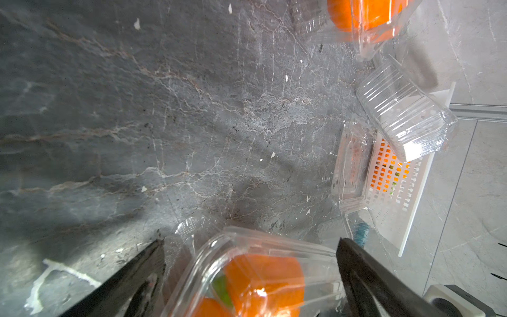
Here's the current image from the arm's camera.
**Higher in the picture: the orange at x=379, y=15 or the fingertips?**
the orange at x=379, y=15

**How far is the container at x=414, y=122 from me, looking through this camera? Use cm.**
22.5

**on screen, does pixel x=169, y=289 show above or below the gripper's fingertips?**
below

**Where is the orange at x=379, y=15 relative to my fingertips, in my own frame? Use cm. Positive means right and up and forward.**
8.8, 11.1, 8.7

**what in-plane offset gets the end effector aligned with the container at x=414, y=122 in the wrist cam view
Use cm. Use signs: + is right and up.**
20.6, 1.7

